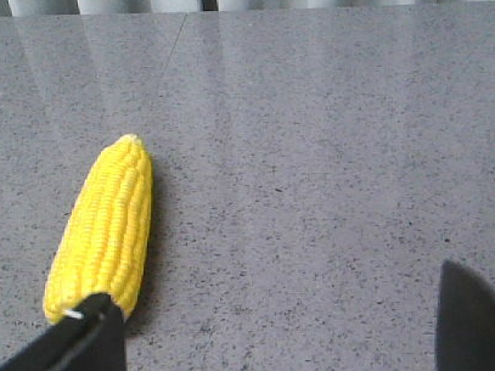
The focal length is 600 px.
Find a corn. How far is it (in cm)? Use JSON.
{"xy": [101, 253], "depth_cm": 33.7}
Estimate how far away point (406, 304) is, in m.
0.355
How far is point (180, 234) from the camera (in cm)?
41.4
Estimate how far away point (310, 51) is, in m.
0.639
